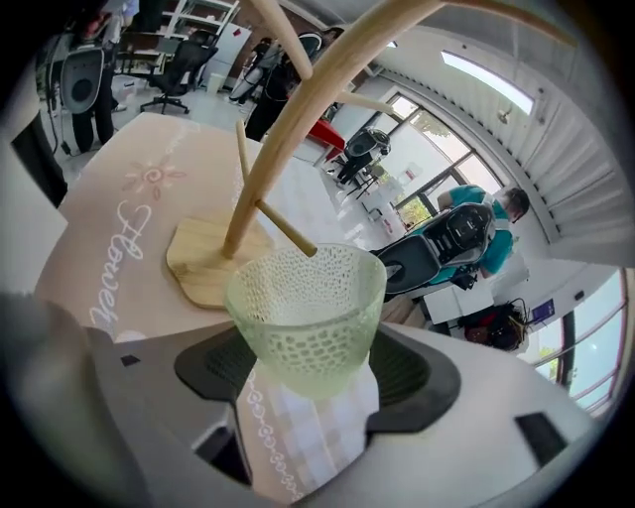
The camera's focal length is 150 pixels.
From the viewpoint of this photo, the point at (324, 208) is 42.4 cm away.
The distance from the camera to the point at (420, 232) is 86.1 cm.
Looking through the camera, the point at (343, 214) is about 229.0 cm away.
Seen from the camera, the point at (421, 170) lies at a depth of 225.5 cm.
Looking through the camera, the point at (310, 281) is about 10.0 cm away.
